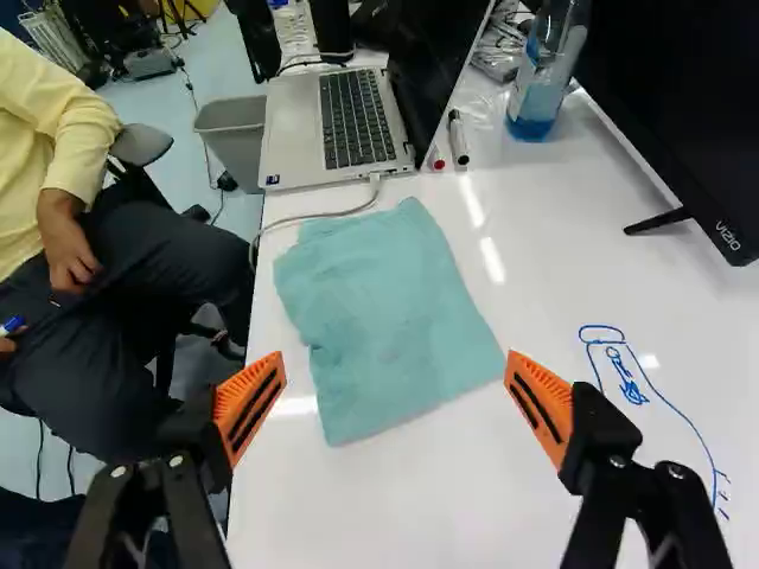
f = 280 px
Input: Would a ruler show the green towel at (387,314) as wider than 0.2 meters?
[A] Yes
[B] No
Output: B
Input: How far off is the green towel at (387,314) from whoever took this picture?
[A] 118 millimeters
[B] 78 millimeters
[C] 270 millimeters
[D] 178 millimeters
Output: C
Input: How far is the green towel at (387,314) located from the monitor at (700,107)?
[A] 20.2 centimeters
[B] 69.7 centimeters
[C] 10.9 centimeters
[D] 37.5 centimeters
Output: D
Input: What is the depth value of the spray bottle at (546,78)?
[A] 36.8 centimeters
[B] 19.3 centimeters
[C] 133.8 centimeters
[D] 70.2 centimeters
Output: A
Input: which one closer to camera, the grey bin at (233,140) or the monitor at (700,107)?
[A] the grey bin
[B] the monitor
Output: B
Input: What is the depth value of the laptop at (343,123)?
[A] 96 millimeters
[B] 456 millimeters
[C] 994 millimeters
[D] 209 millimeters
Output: B
